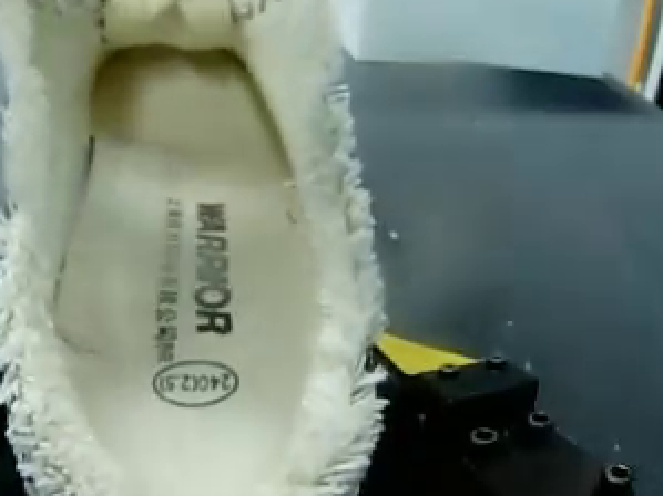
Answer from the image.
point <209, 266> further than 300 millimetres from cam no
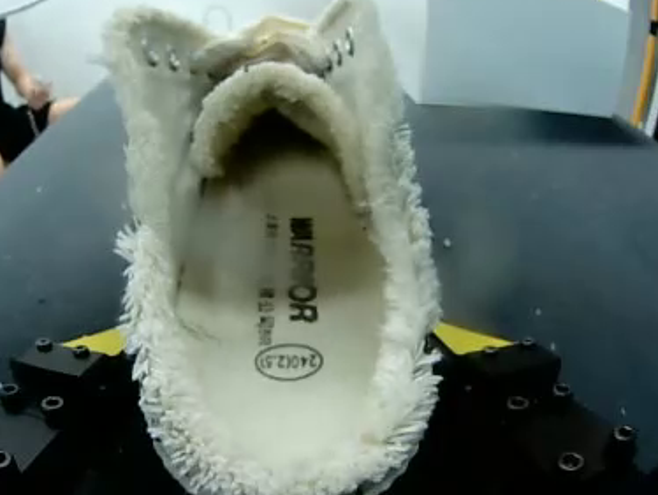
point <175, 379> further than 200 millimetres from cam no
